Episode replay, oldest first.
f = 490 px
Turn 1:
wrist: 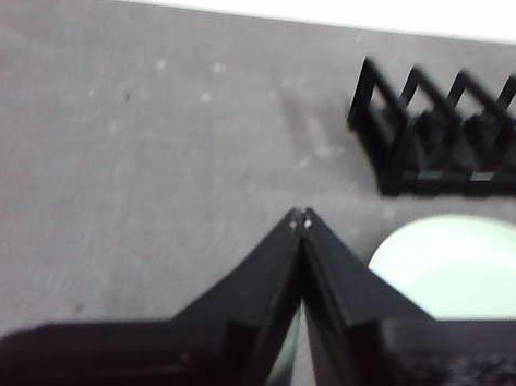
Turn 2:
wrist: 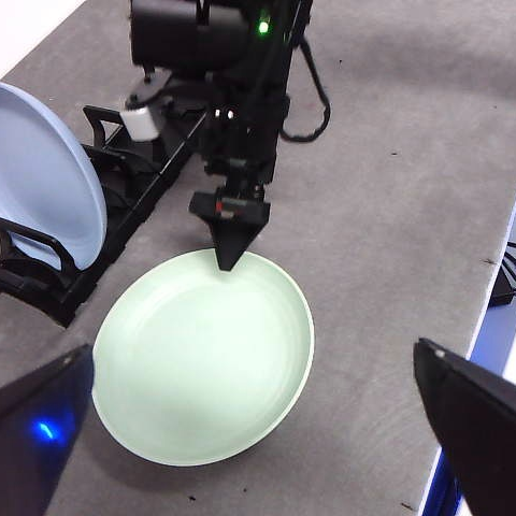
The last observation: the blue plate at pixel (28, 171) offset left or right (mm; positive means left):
230
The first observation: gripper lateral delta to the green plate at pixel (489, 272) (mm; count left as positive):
-135
